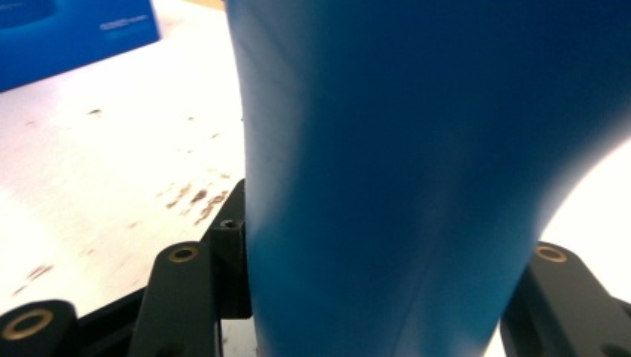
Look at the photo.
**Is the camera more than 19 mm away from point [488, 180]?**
Yes.

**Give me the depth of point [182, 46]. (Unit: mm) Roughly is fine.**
351 mm.

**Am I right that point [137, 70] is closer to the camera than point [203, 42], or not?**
Yes.

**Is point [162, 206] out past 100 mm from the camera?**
Yes.

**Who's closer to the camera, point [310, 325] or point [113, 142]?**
Point [310, 325].

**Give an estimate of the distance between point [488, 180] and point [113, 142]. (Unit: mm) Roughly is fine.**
246 mm.

